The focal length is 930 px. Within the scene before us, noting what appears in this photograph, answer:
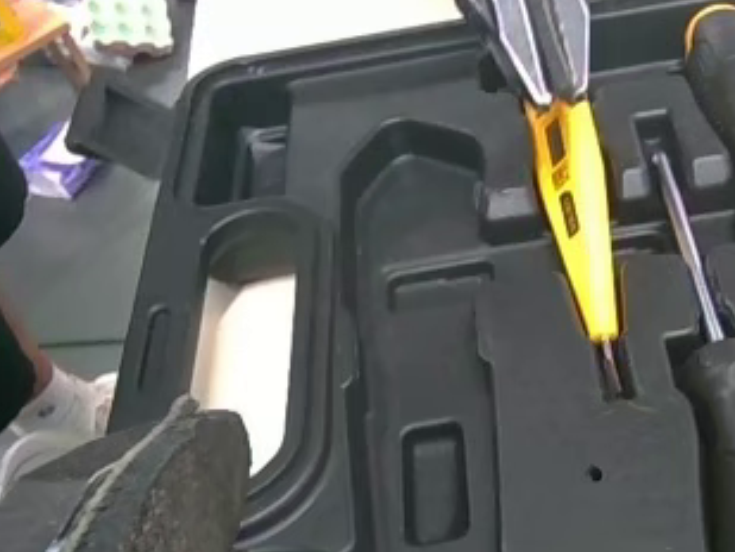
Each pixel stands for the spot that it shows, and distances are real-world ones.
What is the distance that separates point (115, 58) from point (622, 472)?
1.586 m

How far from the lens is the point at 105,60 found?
1.643 m

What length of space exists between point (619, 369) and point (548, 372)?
16 millimetres

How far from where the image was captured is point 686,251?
21.5 cm

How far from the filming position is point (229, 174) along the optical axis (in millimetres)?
283

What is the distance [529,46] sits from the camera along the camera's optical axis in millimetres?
218

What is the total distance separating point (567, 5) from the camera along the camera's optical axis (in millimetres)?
220

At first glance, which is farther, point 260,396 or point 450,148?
point 450,148

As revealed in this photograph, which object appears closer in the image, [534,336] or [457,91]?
[534,336]

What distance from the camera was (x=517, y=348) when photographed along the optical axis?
205 mm

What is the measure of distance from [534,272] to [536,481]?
0.186 ft

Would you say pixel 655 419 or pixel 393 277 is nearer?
pixel 655 419

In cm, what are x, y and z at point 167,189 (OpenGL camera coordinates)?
(-5.2, 2.3, -26.4)

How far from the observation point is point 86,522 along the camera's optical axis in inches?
2.79

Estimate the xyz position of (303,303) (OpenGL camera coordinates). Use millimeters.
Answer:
(-14, -7, -223)

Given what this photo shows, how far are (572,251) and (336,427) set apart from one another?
71mm

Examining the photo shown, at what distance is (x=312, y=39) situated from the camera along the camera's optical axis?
1.151 feet

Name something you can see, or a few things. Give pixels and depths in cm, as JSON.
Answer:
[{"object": "yellow screwdriver", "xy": [574, 212], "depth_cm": 23.0}]
